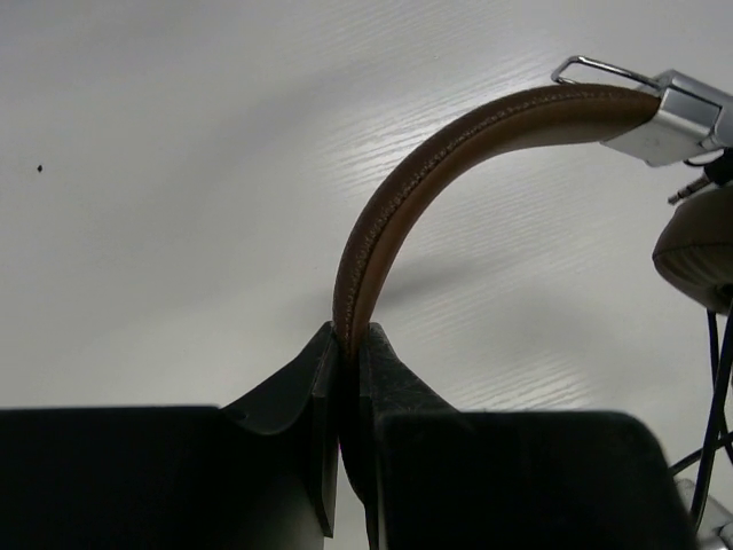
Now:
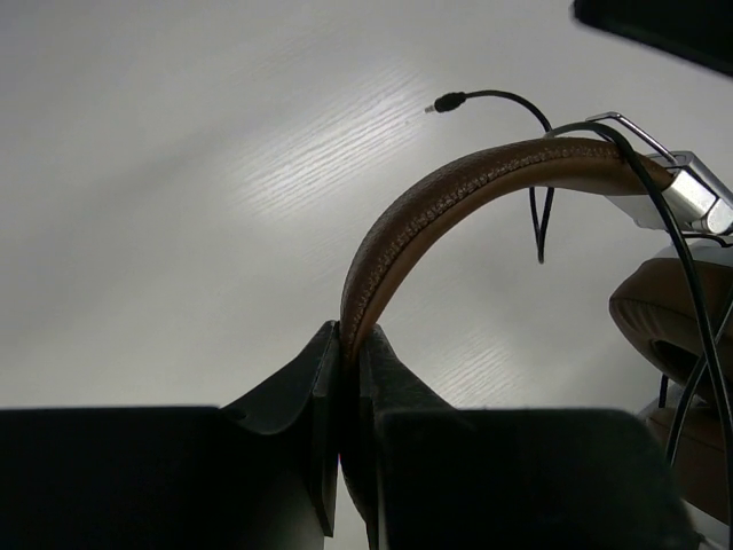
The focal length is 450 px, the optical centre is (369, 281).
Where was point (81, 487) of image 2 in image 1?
on the gripper
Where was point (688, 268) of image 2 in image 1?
moved
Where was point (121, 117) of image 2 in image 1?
[248, 29]
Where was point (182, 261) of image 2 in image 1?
[282, 220]
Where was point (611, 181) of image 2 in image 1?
moved
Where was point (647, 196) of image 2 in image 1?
moved
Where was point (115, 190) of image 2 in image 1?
[222, 117]
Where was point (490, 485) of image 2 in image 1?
on the gripper
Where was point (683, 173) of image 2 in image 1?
moved
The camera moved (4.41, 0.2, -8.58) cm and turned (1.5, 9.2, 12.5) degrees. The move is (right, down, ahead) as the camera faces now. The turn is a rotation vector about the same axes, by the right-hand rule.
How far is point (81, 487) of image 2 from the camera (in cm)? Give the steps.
Same point in image 1: it moves with the camera, so can't triangulate
Depth by eye ≈ 3.1 cm
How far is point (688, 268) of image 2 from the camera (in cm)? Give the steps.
Same point in image 1: it moved, so can't triangulate
Depth by eye ≈ 13.6 cm
